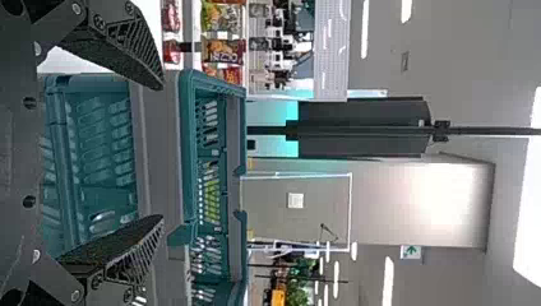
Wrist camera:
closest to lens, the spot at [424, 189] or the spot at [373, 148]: The spot at [373, 148].
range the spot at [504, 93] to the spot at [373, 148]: 1.42 m.
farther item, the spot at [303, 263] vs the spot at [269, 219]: The spot at [303, 263].
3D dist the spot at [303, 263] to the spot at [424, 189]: 5.02 m.
